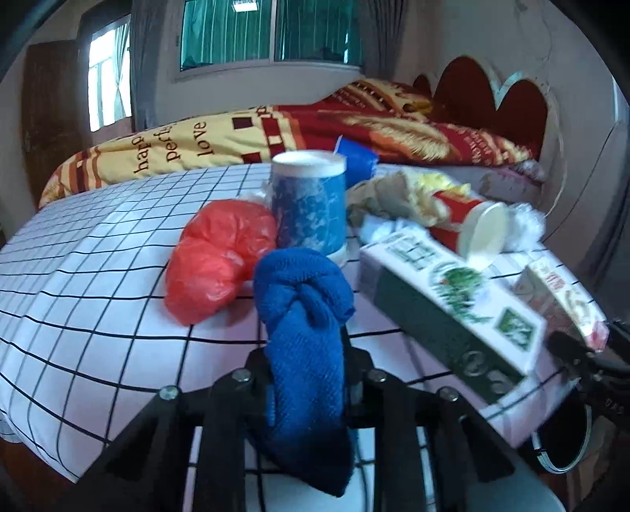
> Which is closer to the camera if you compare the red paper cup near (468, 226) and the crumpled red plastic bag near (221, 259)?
the crumpled red plastic bag
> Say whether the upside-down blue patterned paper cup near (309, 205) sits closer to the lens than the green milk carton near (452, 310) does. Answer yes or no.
no
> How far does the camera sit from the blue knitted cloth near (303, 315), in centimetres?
roughly 10.1 cm
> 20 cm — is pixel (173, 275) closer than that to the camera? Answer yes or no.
yes
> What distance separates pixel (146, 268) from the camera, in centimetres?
roughly 18.9 cm
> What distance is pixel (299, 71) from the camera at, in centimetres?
roughly 144.0 cm
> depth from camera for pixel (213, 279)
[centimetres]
roughly 13.1 cm
